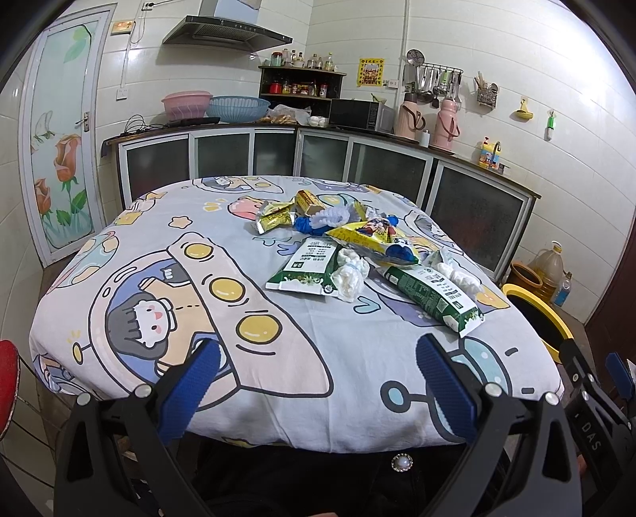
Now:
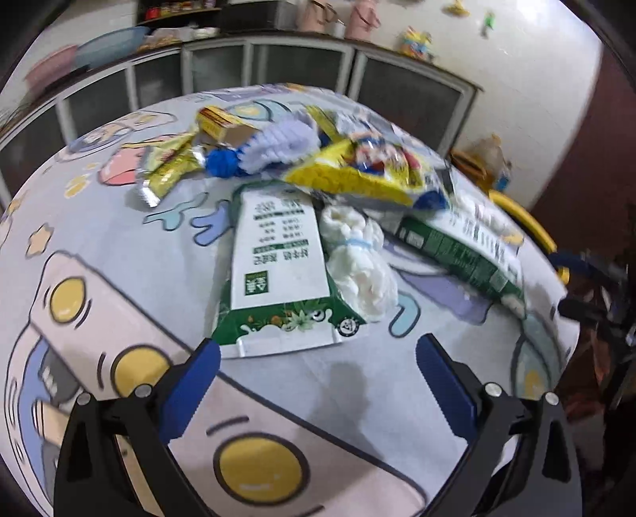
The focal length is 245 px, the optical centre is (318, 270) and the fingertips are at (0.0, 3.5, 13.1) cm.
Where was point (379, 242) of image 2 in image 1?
[364, 270]
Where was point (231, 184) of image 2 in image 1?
[305, 236]
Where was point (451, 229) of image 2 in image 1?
[417, 274]
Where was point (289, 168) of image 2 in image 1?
[331, 229]
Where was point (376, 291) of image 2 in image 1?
[350, 284]
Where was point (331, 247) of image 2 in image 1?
[339, 266]
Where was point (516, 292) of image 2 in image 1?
[455, 313]
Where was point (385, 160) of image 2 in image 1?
[376, 230]
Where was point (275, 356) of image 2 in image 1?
[293, 294]
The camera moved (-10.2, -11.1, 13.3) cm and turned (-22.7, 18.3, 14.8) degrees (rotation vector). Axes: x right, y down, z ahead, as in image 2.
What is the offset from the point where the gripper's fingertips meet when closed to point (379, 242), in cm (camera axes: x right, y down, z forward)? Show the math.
Same point in image 1: (364, 270)
Lens distortion: small
With the camera's turn undone = (364, 270) rotated by (22.7, -18.3, -14.8) degrees = (270, 166)
Disparity in x = 270 - 379 = -109 px
Pixels from centre = 270 - 318 = -48 px
Depth = (focal length × move right - pixels from centre × move ahead) / disparity = (245 × (-10.2) - (-48) × 13.3) / (-109) = (-2499 - (-638.4)) / (-109) = -1860.6 / (-109) = 17.1 cm
Right of the camera = (x - centre x) × depth / focal length = (379 - 318) × 17.1 / 245 = 4.3 cm
Down from the camera = (y - centre y) × depth / focal length = (242 - 270) × 17.1 / 245 = -2.0 cm
From the fingertips = (right, down, depth) - fingertips = (4.3, -2.0, 17.1) - (0.0, 3.5, 13.1) = (4.3, -5.5, 4.0) cm
If I closed now, would that point be between the fingertips? no
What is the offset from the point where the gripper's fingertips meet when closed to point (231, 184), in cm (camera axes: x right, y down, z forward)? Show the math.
Same point in image 1: (305, 236)
Lens distortion: too large to triangulate
Depth ≈ 22.5 cm
Right of the camera ≈ -8.8 cm
Down from the camera ≈ -8.7 cm
From the fingertips = (right, down, depth) - fingertips = (-8.8, -8.7, 22.5) - (0.0, 3.5, 13.1) = (-8.8, -12.2, 9.4) cm
If I closed now, would that point be between the fingertips? no
